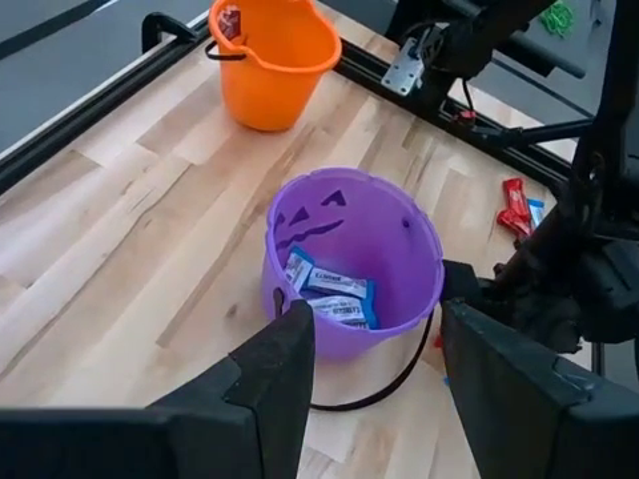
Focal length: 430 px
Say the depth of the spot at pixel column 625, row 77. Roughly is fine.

34 centimetres

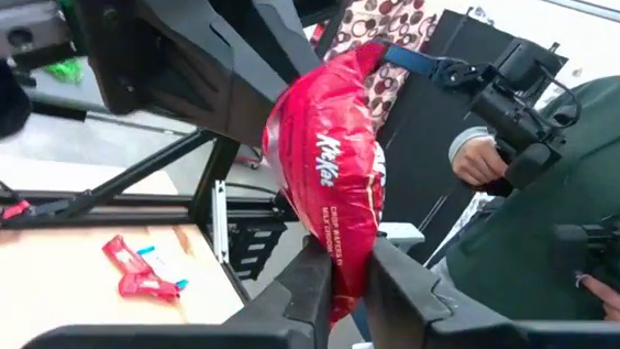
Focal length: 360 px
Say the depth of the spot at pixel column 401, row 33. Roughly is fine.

263 centimetres

